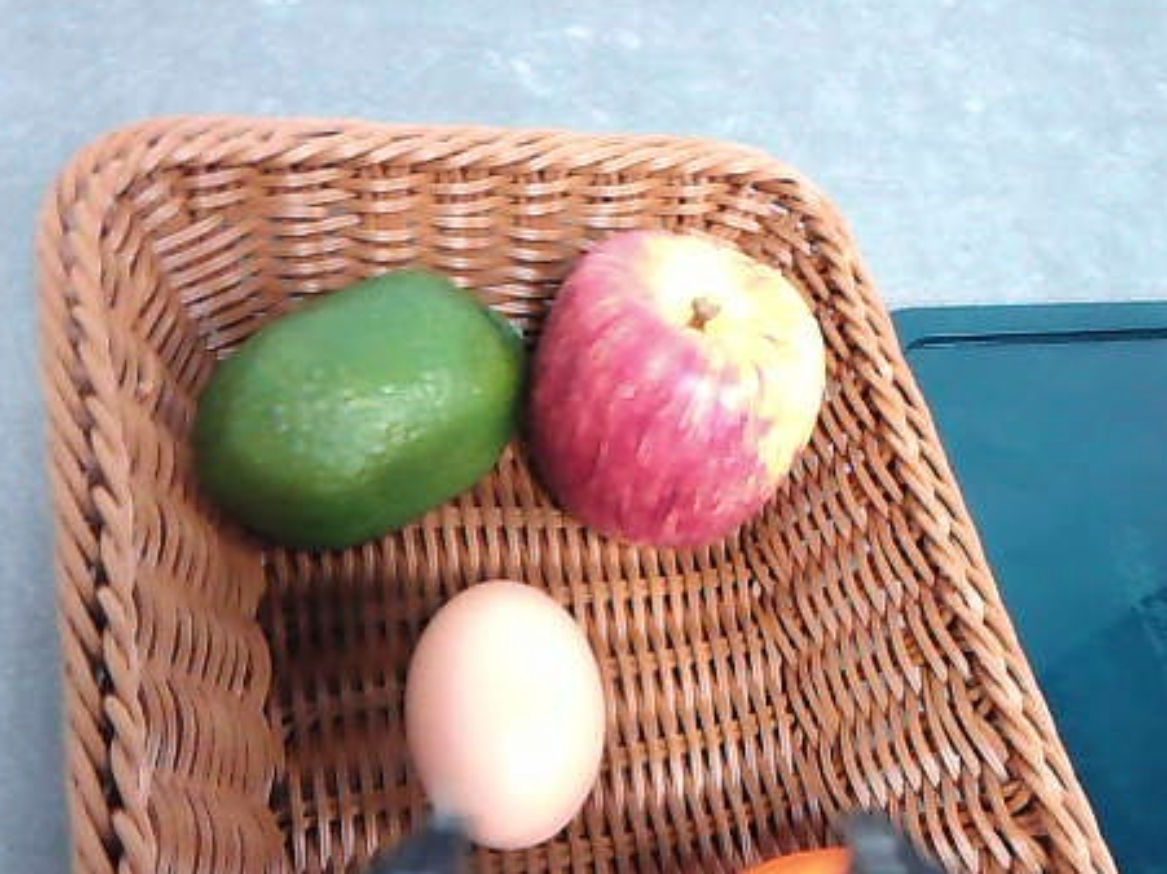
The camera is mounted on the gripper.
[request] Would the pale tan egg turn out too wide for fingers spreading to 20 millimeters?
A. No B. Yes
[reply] B. Yes
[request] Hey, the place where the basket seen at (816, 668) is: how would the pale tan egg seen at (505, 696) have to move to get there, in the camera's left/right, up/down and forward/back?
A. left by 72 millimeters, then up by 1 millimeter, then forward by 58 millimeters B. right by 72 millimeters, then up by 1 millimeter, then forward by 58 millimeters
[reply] B. right by 72 millimeters, then up by 1 millimeter, then forward by 58 millimeters
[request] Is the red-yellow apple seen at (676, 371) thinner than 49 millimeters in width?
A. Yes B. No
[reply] B. No
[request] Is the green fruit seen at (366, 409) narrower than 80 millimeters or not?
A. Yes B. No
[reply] A. Yes
